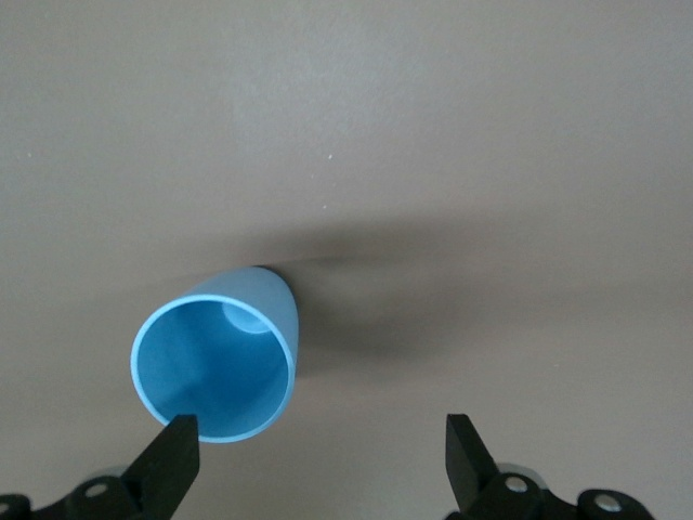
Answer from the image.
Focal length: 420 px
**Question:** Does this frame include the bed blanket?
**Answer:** No.

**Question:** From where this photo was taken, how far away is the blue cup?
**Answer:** 10.8 in.

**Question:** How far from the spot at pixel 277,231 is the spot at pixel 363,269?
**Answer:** 2.6 in.

